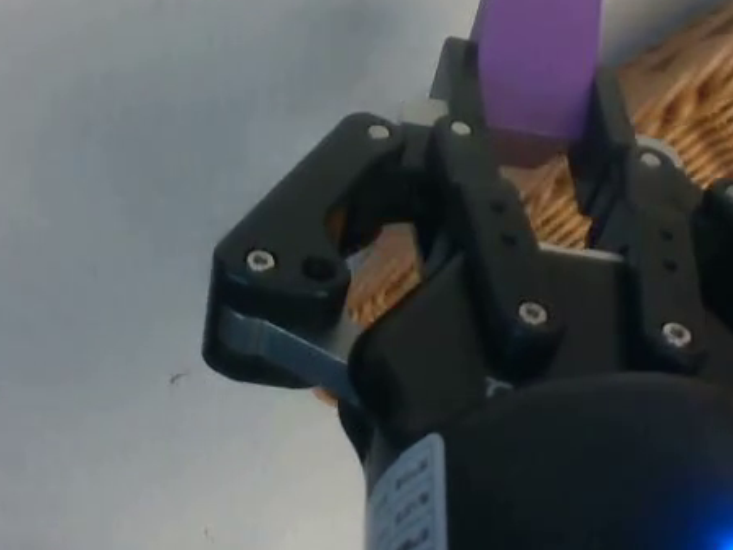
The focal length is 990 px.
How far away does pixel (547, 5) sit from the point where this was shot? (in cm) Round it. From the viewpoint of this photo, pixel (547, 5) is 22 cm away.
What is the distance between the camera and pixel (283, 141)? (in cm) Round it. The distance between the camera and pixel (283, 141) comes out to 38 cm.
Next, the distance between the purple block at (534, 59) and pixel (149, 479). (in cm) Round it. Pixel (149, 479) lies at a distance from the purple block at (534, 59) of about 37 cm.
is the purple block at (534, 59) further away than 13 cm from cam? Yes.
